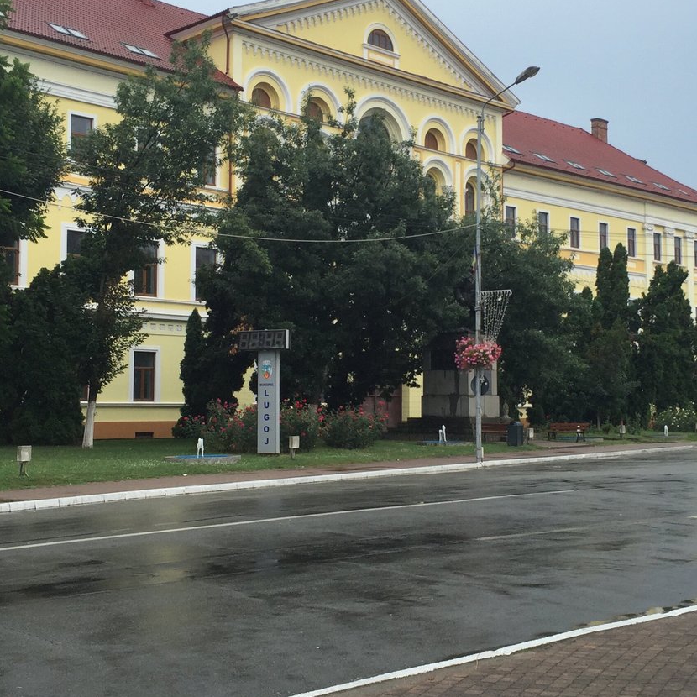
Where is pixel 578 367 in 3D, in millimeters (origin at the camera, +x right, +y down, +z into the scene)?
(9013, 738, 40667)

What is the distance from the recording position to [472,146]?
5502cm

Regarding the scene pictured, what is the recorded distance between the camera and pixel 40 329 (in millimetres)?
33354

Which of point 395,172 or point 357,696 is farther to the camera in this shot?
point 395,172

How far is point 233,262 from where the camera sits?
33.7 meters

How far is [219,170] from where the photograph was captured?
144 feet

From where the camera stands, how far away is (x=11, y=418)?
34.2 metres

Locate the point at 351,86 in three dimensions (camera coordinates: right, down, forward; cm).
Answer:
(14, -1223, 4819)

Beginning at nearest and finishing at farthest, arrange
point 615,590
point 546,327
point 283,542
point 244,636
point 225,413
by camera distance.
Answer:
point 244,636, point 615,590, point 283,542, point 225,413, point 546,327

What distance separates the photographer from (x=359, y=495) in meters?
19.8

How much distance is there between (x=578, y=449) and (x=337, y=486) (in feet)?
56.5

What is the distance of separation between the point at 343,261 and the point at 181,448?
26.0 feet

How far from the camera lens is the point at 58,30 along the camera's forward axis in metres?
39.5

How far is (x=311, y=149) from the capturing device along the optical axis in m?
34.3

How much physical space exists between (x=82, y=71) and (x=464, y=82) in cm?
2162

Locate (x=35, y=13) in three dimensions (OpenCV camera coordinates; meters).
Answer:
(-12.09, -12.97, 39.98)

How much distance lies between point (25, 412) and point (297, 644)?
91.0 feet

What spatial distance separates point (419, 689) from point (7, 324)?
2719cm

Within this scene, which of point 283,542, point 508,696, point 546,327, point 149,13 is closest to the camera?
point 508,696

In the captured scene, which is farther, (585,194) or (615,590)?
(585,194)

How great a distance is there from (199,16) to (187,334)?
1859cm

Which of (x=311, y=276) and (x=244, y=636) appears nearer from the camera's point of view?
(x=244, y=636)

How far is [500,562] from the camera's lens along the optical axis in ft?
37.3
